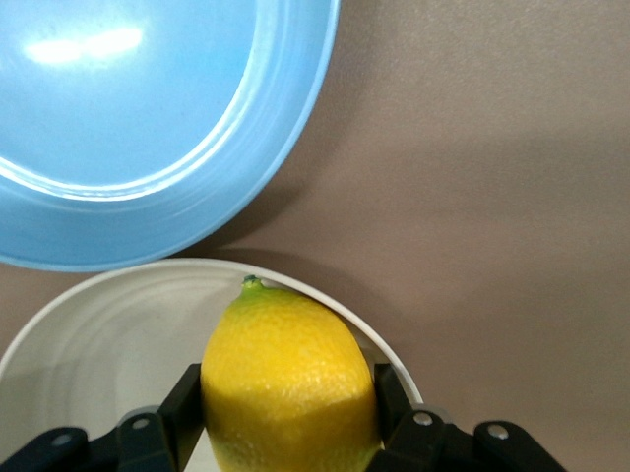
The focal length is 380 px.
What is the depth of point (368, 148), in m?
0.150
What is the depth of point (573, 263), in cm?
16.0
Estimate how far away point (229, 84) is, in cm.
14.5
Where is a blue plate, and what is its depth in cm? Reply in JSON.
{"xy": [152, 113], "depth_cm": 14.9}
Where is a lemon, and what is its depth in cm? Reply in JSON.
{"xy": [289, 397], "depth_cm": 11.8}
